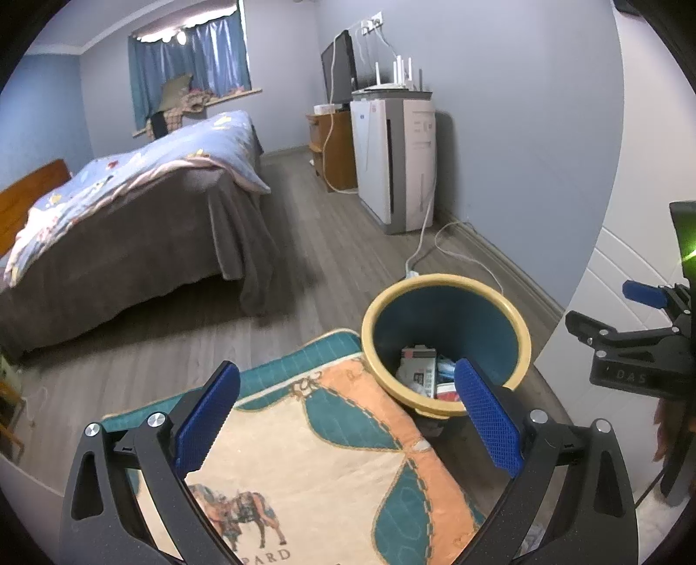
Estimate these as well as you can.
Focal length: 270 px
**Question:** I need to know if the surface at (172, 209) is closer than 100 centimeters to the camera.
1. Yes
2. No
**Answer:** 1

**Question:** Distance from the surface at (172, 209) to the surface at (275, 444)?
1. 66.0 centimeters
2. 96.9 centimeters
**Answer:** 1

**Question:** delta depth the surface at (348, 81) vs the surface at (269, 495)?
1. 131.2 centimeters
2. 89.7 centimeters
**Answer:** 2

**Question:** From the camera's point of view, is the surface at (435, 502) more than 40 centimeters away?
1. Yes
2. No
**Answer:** 2

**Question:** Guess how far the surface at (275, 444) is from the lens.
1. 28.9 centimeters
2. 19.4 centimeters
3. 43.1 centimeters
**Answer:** 1

